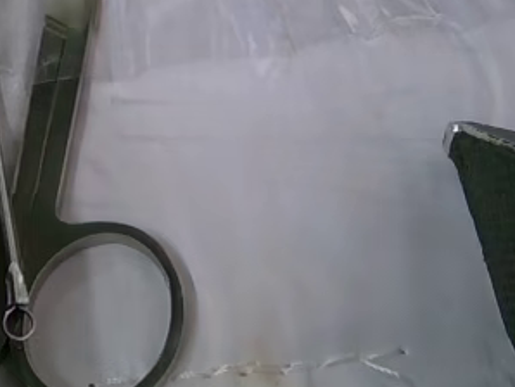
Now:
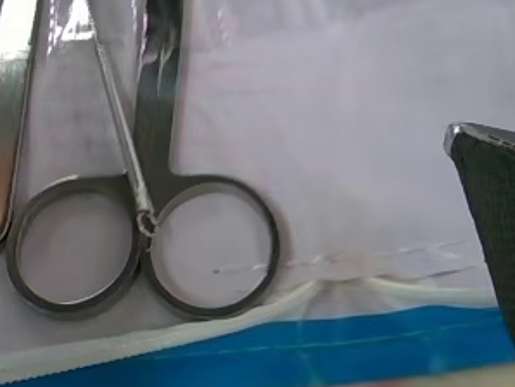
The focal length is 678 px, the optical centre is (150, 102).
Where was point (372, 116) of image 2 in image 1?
[303, 179]
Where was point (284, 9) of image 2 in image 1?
[209, 35]
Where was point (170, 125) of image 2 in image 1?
[57, 177]
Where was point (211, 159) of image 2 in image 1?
[103, 227]
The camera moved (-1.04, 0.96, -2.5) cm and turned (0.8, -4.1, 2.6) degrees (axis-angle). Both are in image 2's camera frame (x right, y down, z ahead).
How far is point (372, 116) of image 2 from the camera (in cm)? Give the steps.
Same point in image 1: (303, 179)
Lens distortion: small
With the camera's turn undone = (303, 179) rotated by (-0.8, 4.1, -2.6) degrees = (359, 182)
Disparity in y = 182 - 116 = 66 px
Pixels from centre = 182 - 102 = 80 px
Depth = (focal length * move down - pixels from centre * move ahead) / disparity = (678 * 0.96 - 80 * (-2.5)) / 66 = (650.88 - (-200)) / 66 = 850.88 / 66 = 12.9 cm
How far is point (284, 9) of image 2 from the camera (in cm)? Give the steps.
Same point in image 1: (209, 35)
Lens distortion: small
With the camera's turn undone = (209, 35) rotated by (-0.8, 4.1, -2.6) degrees = (255, 40)
Disparity in y = 40 - 9 = 31 px
Pixels from centre = 40 - 102 = -62 px
Depth = (focal length * move down - pixels from centre * move ahead) / disparity = (678 * 0.96 - (-62) * (-2.5)) / 31 = (650.88 - 155) / 31 = 495.88 / 31 = 16.0 cm
